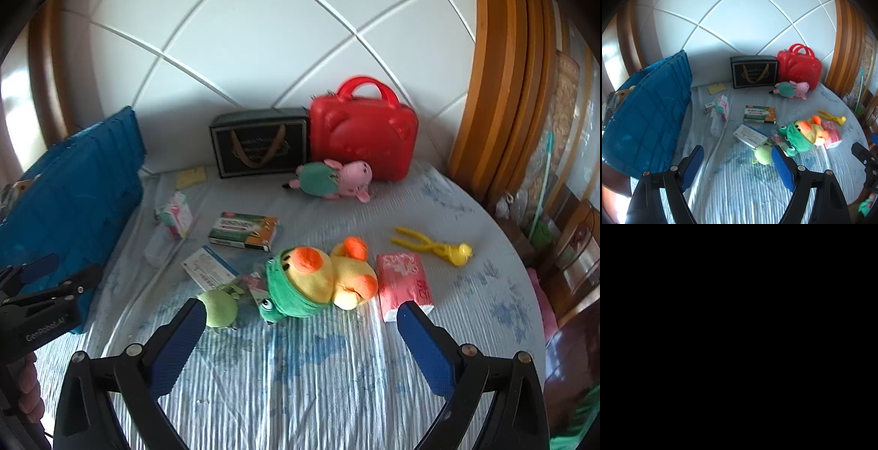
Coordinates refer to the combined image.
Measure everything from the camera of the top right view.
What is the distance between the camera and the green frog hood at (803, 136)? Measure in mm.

297 millimetres

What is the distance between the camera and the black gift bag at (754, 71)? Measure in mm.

564 millimetres

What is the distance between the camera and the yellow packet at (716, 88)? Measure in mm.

653 millimetres

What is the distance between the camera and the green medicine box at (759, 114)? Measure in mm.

463 millimetres

